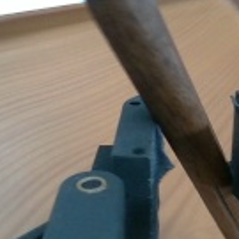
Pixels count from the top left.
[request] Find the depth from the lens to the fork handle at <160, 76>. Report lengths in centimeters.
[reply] approximately 8.5 cm
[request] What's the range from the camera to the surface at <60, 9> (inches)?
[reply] approximately 7.4 in
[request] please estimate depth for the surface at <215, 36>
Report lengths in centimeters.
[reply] approximately 30.3 cm
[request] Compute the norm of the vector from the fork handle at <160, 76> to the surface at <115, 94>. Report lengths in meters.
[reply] approximately 0.110 m
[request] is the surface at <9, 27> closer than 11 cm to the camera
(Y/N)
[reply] N
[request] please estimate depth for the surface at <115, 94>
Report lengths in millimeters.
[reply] approximately 194 mm
